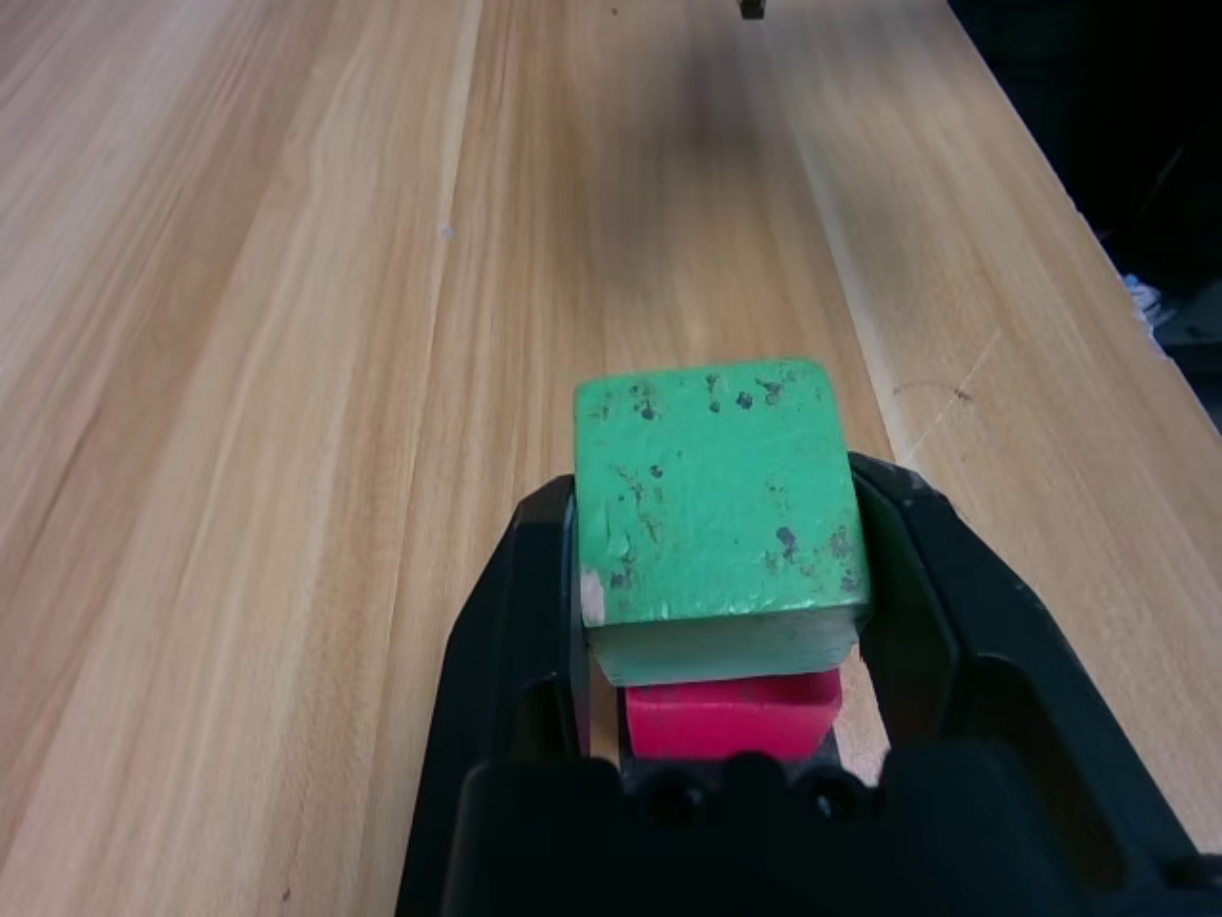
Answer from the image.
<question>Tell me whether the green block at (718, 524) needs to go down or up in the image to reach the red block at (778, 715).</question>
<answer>Down</answer>
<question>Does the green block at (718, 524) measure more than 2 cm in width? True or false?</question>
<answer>True</answer>
